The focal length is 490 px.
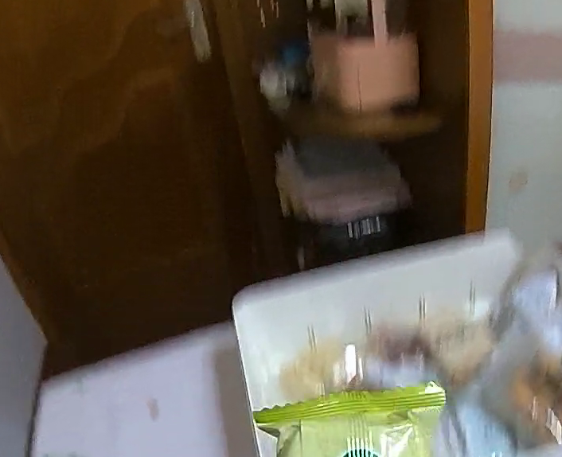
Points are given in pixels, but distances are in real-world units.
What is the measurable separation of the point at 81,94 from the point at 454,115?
994 mm

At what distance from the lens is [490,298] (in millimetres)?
496

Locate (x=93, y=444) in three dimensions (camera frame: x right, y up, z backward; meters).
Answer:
(-0.200, -0.207, -0.443)

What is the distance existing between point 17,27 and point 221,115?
0.676 metres

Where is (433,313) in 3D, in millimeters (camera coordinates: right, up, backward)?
(158, -85, -488)

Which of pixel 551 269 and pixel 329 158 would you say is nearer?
pixel 551 269

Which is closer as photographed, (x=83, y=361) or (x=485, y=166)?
(x=485, y=166)

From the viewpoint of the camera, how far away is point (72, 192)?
142.2cm

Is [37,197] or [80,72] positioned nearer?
[80,72]

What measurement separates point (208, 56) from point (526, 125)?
2.805ft

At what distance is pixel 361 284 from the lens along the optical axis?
0.461 m

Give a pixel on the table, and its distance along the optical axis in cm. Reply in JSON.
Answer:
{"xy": [133, 432], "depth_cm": 44.5}

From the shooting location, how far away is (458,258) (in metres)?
0.466

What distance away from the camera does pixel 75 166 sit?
1.388 metres

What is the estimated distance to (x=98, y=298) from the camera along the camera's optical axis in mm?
1604

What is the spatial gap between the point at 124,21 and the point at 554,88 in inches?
42.09

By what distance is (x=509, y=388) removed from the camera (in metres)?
0.338

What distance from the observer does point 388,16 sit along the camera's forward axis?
92.6cm
